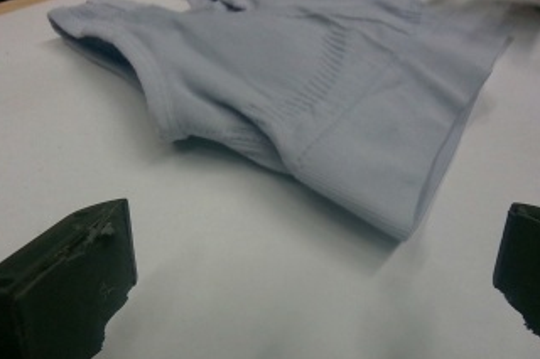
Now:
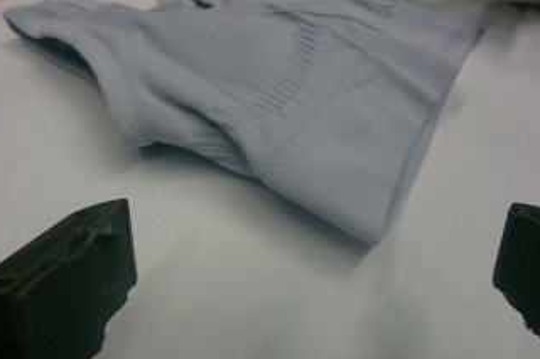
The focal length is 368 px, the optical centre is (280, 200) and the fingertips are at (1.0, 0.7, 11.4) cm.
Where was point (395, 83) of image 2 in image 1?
[424, 86]
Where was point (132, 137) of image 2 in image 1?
[168, 130]
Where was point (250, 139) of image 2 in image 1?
[283, 134]
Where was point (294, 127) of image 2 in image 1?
[325, 124]
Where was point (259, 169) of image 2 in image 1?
[291, 164]
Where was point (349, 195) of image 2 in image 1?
[379, 191]
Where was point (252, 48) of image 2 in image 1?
[284, 48]
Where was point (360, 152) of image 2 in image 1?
[389, 151]
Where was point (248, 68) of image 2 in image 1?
[281, 67]
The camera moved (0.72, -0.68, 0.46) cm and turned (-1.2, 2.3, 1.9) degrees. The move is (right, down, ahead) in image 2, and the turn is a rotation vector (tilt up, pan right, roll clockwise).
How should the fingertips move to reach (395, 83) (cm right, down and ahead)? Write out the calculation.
Same point in image 1: (424, 86)
Lens distortion: small
With the camera's turn undone = (424, 86) rotated by (1.2, -2.3, -1.9) degrees = (404, 75)
Shift in x = 404 - 395 = 9 px, too small to triangulate
Depth ≈ 23.1 cm
Right of the camera = (x - centre x) · depth / focal length = (395 - 280) · 23.1 / 368 = 7.2 cm
Down from the camera = (y - centre y) · depth / focal length = (83 - 200) · 23.1 / 368 = -7.3 cm
From the fingertips = (right, down, depth) - fingertips = (7.2, -7.3, 23.1) - (1.0, 0.7, 11.4) = (6.2, -8.0, 11.7) cm
Between the fingers? no
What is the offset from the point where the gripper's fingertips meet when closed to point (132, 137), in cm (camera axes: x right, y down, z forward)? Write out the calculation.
Same point in image 1: (168, 130)
Lens distortion: small
With the camera's turn undone = (168, 130) rotated by (1.2, -2.3, -1.9) degrees = (149, 125)
Shift in x = 149 - 132 = 17 px
Pixels from centre = 149 - 280 = -131 px
Depth = (focal length · move right - pixels from centre · move ahead) / shift = (368 · 0.72 - (-131) · 0.46) / 17 = (264.96 - (-60.26)) / 17 = 325.22 / 17 = 19.1 cm
Right of the camera = (x - centre x) · depth / focal length = (132 - 280) · 19.1 / 368 = -7.7 cm
Down from the camera = (y - centre y) · depth / focal length = (137 - 200) · 19.1 / 368 = -3.3 cm
From the fingertips = (right, down, depth) - fingertips = (-7.7, -3.3, 19.1) - (1.0, 0.7, 11.4) = (-8.7, -4.0, 7.7) cm
Between the fingers? no
